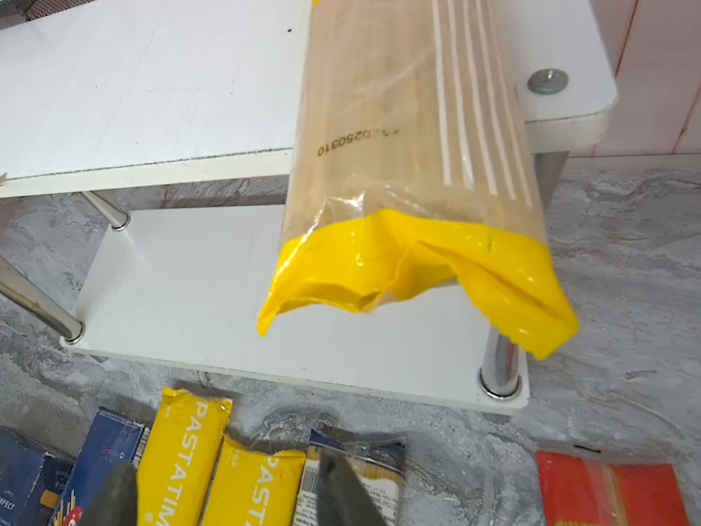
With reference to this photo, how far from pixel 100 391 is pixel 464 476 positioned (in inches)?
16.30

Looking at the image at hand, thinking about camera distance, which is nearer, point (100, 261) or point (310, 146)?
point (310, 146)

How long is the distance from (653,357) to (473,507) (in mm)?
199

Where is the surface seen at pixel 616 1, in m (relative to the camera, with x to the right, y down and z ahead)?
(0.231, -0.227, 0.487)

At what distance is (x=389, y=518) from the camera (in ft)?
1.42

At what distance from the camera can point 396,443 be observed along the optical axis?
18.42 inches

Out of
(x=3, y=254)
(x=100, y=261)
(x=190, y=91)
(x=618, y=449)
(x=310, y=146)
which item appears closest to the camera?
(x=310, y=146)

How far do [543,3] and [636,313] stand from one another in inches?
14.56

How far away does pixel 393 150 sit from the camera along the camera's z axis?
145 mm

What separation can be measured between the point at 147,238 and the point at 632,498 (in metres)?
0.52

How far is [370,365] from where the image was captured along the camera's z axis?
451mm

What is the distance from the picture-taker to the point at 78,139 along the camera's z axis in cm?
24.2

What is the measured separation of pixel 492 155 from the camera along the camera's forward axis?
149mm

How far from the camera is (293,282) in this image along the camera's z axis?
0.486 ft

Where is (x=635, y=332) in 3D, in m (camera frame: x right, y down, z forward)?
(0.240, 0.054, 0.508)

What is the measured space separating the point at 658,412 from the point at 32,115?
1.770 ft

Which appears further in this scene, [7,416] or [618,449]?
[7,416]

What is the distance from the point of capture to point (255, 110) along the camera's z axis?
0.22 metres

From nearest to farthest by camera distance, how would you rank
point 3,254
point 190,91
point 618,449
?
1. point 190,91
2. point 618,449
3. point 3,254

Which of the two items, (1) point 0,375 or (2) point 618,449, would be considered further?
(1) point 0,375

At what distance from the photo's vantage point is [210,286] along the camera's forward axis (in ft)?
1.71

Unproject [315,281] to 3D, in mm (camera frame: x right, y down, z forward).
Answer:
(-12, 5, 146)

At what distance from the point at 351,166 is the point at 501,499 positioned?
0.39 m
